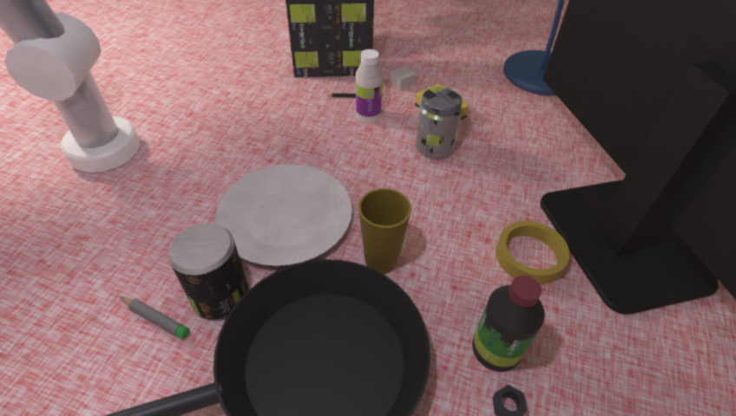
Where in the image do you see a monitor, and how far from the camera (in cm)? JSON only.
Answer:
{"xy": [676, 164], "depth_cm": 53.5}

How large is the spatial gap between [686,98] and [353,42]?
23.22 inches

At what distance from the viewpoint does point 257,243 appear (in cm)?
66.8

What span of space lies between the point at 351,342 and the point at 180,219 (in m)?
0.327

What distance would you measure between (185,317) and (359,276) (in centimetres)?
22.7

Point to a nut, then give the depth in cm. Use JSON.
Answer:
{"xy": [512, 395], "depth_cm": 52.7}

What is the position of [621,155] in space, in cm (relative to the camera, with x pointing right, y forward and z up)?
(35.4, 65.6, 7.3)

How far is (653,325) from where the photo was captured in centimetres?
60.0

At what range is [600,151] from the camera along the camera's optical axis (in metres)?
0.827

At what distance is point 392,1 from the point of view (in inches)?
47.70

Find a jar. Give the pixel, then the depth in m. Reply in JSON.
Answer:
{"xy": [438, 122], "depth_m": 0.743}

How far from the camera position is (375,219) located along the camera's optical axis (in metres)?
0.630

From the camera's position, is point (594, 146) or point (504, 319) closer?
point (504, 319)

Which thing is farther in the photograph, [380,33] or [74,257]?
[380,33]

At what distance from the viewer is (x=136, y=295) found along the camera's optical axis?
0.615 m

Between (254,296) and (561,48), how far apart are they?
23.64 inches

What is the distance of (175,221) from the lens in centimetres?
70.2

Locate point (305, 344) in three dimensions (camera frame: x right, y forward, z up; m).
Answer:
(-0.075, 0.570, -0.166)

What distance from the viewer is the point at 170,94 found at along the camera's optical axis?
3.011 feet

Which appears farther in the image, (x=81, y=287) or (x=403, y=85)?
(x=403, y=85)

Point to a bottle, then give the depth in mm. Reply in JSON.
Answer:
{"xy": [369, 87], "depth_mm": 811}
